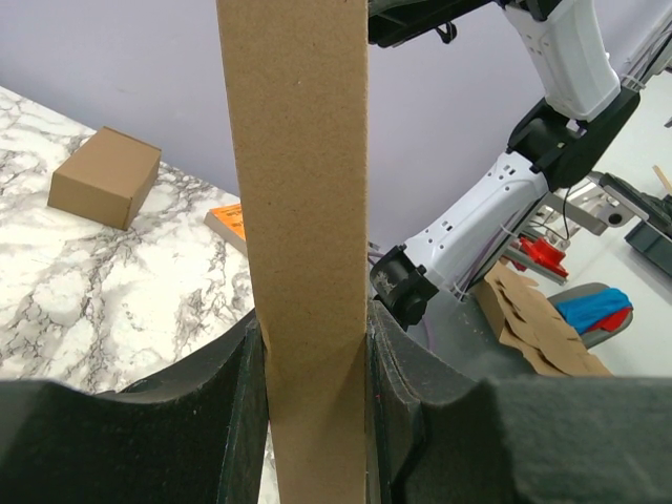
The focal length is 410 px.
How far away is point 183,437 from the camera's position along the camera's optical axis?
0.06 m

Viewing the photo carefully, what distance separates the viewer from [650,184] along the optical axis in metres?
2.60

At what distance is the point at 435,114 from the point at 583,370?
2.211 ft

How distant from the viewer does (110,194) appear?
1.707 feet

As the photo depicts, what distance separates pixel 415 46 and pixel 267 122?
2.319 ft

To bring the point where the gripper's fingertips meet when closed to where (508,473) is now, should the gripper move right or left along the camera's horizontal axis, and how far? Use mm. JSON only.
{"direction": "right", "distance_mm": 21}

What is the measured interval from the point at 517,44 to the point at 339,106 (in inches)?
29.63

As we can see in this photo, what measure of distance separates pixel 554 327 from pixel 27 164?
3.792ft

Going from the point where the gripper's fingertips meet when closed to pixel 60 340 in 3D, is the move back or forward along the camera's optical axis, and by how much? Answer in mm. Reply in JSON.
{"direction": "forward", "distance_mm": 239}

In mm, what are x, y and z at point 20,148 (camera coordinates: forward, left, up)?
(580, 455, 155)

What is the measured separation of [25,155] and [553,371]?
99.2 centimetres

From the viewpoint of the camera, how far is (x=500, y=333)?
82.7 cm

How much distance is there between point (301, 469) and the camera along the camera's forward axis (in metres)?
0.14

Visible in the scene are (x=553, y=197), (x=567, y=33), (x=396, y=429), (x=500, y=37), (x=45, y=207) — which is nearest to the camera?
(x=396, y=429)

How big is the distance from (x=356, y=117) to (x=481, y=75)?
0.73m

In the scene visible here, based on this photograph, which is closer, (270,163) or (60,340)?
(270,163)

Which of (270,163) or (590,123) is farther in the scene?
(590,123)

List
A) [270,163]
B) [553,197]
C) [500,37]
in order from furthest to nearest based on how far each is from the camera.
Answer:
[553,197], [500,37], [270,163]

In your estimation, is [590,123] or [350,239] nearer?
[350,239]

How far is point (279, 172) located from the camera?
9.4 cm

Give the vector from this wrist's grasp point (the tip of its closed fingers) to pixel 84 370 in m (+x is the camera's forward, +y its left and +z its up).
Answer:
(0.228, 0.230, -0.086)

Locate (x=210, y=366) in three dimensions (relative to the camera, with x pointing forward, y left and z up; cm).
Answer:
(8.5, 2.7, -2.3)

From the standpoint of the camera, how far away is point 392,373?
0.08m

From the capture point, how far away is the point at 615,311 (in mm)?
1747

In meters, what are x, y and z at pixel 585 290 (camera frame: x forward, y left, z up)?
(1.945, -1.169, -0.156)

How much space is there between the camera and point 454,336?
2.522ft

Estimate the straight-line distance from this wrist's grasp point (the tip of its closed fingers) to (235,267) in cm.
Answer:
48.9
